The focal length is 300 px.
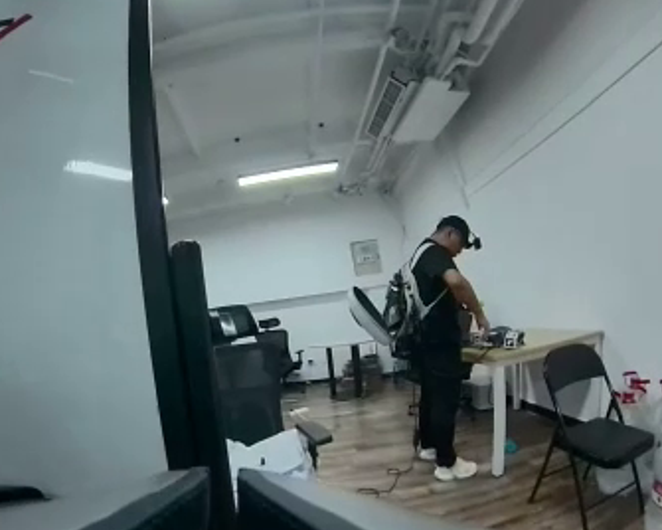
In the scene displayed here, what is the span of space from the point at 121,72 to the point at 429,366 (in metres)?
2.14

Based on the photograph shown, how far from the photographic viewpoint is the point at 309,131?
3830mm

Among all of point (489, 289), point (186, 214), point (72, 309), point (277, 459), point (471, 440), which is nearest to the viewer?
point (72, 309)

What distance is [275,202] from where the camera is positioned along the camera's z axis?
15.837 ft

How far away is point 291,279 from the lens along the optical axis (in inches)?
181.00

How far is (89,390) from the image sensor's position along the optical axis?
131mm

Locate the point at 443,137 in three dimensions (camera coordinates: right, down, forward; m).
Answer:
(1.498, -1.630, 3.998)

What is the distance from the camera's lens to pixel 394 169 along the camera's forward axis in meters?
4.95

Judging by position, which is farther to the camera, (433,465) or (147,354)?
(433,465)

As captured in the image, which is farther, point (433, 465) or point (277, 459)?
point (433, 465)

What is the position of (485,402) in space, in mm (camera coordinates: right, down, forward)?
(1698, 1335, 3015)

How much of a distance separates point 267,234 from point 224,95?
2.21m

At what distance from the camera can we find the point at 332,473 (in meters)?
1.97

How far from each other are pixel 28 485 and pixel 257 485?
17.7 centimetres

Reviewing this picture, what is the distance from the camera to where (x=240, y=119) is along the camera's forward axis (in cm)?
330.5

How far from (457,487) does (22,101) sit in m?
2.43

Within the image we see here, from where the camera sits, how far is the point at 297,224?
4817mm

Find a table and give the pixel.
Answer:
(540, 347)
